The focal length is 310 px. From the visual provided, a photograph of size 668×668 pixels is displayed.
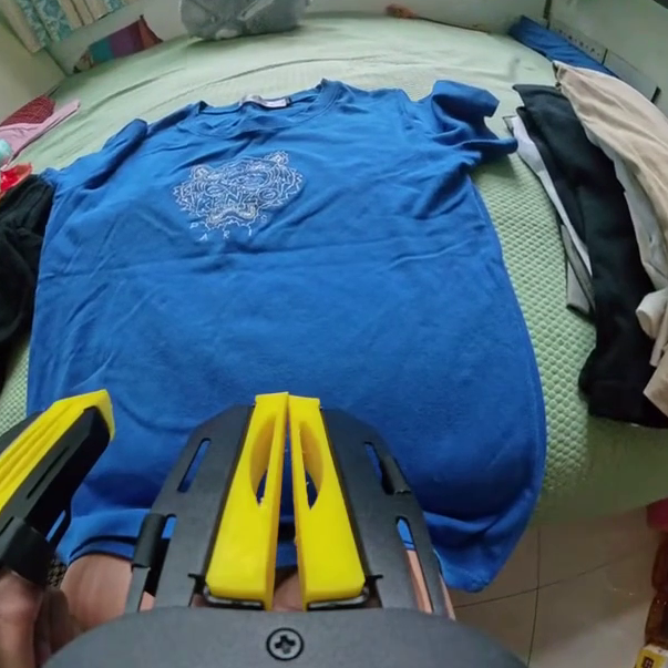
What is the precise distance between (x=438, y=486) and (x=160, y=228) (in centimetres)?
30.4

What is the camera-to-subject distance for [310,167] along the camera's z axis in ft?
0.930

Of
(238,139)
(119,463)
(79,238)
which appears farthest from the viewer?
(238,139)

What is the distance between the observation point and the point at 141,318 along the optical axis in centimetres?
21.4

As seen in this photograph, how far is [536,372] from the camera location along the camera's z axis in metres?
0.185

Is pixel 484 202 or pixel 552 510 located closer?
pixel 552 510

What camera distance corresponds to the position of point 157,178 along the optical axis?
0.279 metres

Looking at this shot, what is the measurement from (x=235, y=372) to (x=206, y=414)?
0.115 ft

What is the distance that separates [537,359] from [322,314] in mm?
154

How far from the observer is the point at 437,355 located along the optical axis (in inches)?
7.70

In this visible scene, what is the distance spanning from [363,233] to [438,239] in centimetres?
5.8

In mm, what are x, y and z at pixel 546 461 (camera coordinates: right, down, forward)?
(150, 77, 173)

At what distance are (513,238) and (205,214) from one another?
0.873 feet

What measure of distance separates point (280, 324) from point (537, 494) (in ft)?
0.697

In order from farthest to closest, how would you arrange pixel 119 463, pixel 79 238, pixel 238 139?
pixel 238 139 → pixel 79 238 → pixel 119 463

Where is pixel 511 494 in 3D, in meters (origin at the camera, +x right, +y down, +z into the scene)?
(0.124, 0.099, 0.170)

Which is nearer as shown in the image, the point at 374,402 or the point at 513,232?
the point at 374,402

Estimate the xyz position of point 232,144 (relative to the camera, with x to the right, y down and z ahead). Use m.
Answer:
(-0.104, -0.217, 0.308)

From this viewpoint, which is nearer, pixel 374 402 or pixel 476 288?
pixel 374 402

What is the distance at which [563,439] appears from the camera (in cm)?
17.4

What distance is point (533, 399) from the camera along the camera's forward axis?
0.179 metres

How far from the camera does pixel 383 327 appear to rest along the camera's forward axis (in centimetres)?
20.6

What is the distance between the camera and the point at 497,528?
0.171 m
